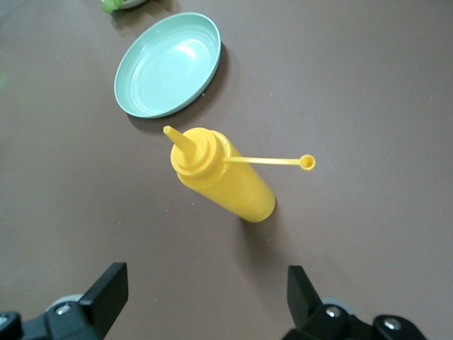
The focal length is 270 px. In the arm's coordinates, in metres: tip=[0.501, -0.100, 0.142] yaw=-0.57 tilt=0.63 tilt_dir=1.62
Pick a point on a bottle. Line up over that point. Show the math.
Bottle: pixel (231, 184)
Where the gripper would land: (270, 274)
Offset right in the picture ≈ 0.003 m
Offset up in the picture ≈ 0.064 m
Picture right, in the arm's axes = (cos(yaw), sin(yaw)) = (cos(-0.57), sin(-0.57)) = (0.842, -0.540)
Picture up, in the arm's axes = (-sin(yaw), cos(yaw)) = (0.540, 0.842)
Move = offset right · picture right + offset up · picture up = 0.003 · (0.842, -0.540) + 0.064 · (0.540, 0.842) = (0.037, 0.052) m
New position = tip + move = (0.501, -0.100) + (0.037, 0.052) = (0.538, -0.048) m
Length of the move = √(0.037² + 0.052²) = 0.064 m
Already lined up (within 0.02 m)? 0.064 ≥ 0.02, so no
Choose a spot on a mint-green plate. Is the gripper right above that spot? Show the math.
Mint-green plate: pixel (168, 65)
Where the gripper would land: (270, 274)
Offset right in the picture ≈ -0.150 m
Offset up in the picture ≈ 0.332 m
Picture right, in the arm's axes = (cos(yaw), sin(yaw)) = (cos(-0.57), sin(-0.57)) = (0.842, -0.540)
Picture up, in the arm's axes = (-sin(yaw), cos(yaw)) = (0.540, 0.842)
Move = offset right · picture right + offset up · picture up = -0.150 · (0.842, -0.540) + 0.332 · (0.540, 0.842) = (0.053, 0.361) m
New position = tip + move = (0.501, -0.100) + (0.053, 0.361) = (0.554, 0.261) m
Length of the move = √(0.053² + 0.361²) = 0.365 m
Lined up (within 0.02 m)? 0.365 ≥ 0.02, so no
